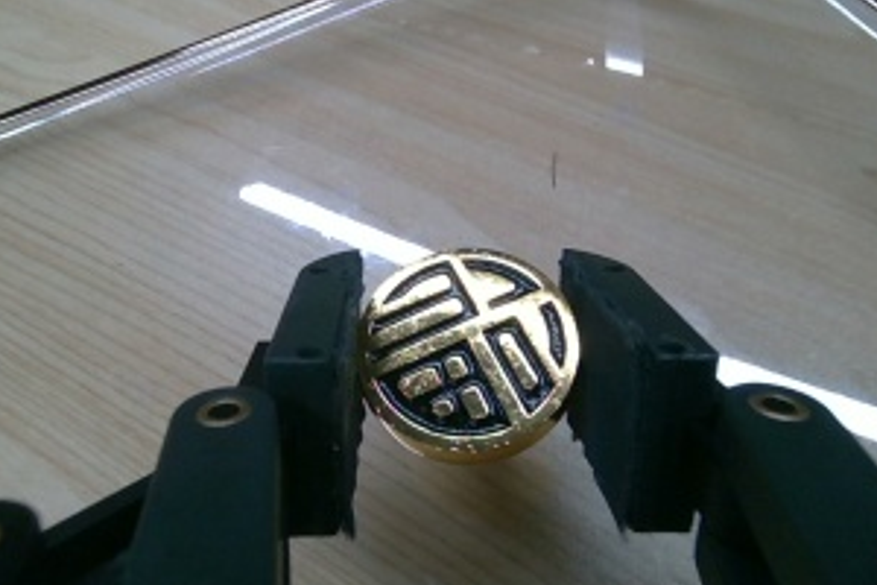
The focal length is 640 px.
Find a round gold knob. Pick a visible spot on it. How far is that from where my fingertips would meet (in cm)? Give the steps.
Where the fingertips would meet: pixel (455, 291), depth ≈ 11.2 cm
Round gold knob: pixel (469, 334), depth ≈ 8.9 cm
Forward = object depth - fingertip depth = 8.9 - 11.2 = -2.3 cm
Right of the fingertips ≈ 0.0 cm
Down from the fingertips ≈ 0.5 cm
Straight-line distance = √(forward² + right² + down²) = √((-2.3)² + 0.0² + 0.5²) = 2.4 cm
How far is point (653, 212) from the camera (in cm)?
15.2
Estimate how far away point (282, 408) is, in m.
0.07
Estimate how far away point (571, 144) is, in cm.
16.5
